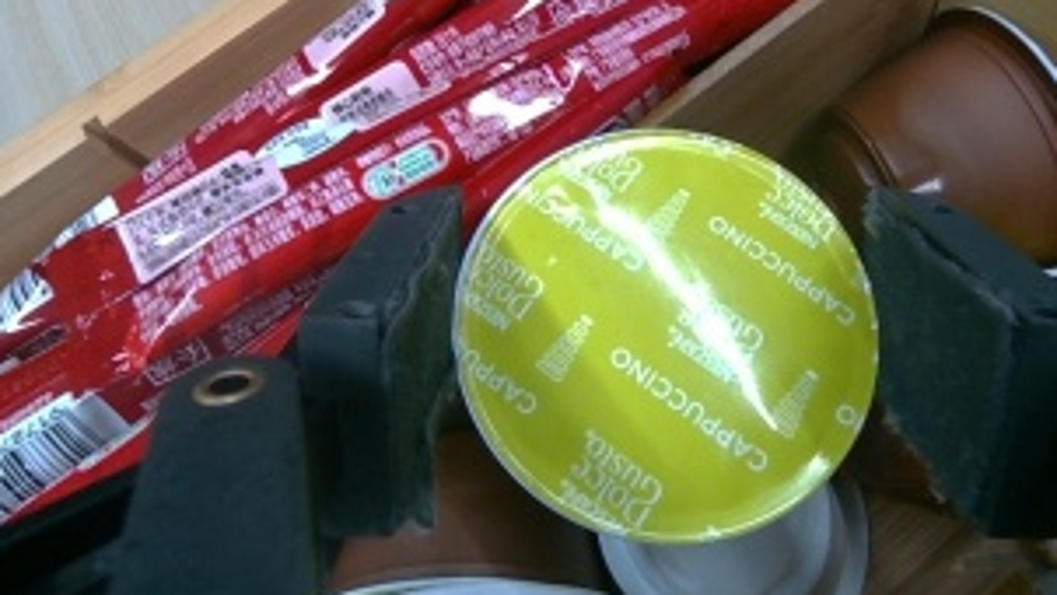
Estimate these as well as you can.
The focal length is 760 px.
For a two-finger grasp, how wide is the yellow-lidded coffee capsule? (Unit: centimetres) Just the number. 4.5
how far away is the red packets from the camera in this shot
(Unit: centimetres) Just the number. 12.2
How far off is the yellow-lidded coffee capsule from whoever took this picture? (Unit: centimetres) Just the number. 8.0
